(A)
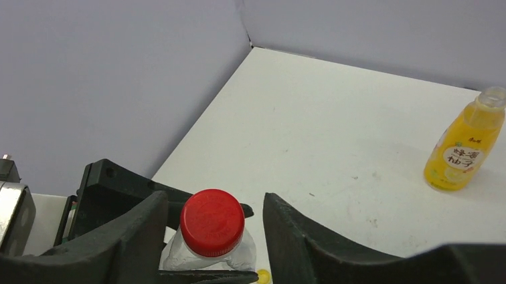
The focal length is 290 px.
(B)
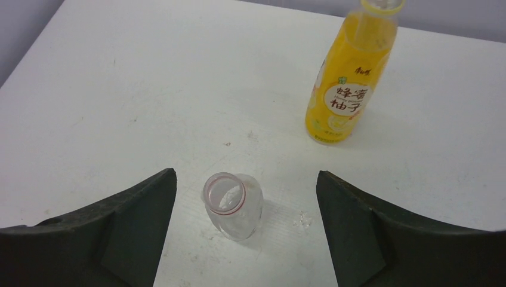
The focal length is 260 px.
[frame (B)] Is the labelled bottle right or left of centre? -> right
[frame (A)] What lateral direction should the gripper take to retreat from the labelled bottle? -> left
